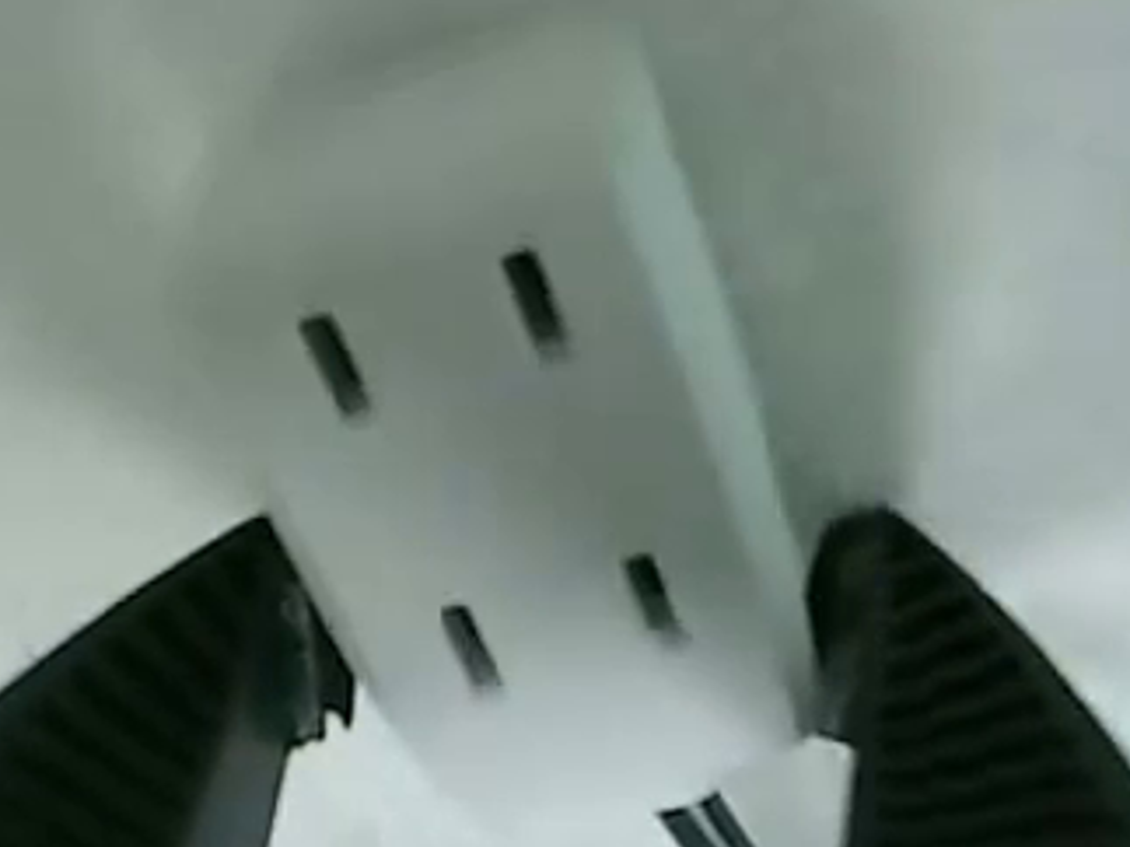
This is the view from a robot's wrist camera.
- Can you estimate how wide the white outlet socket located at (498, 351) actually is (cm)? Tell me briefly.
- Close to 3.4 cm.
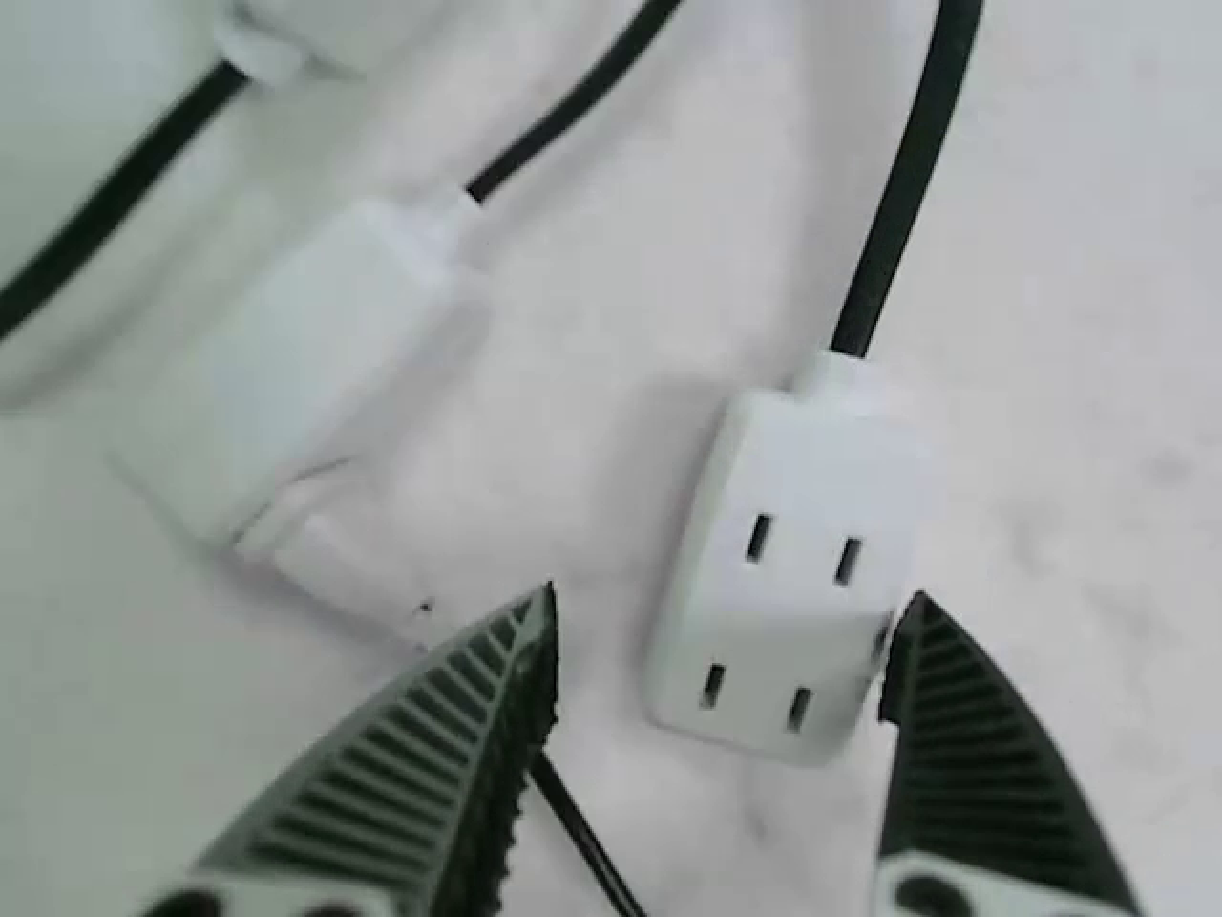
- Can you estimate how wide the white outlet socket block located at (783, 574) actually is (cm)? Tell me briefly.
- Close to 3.1 cm.
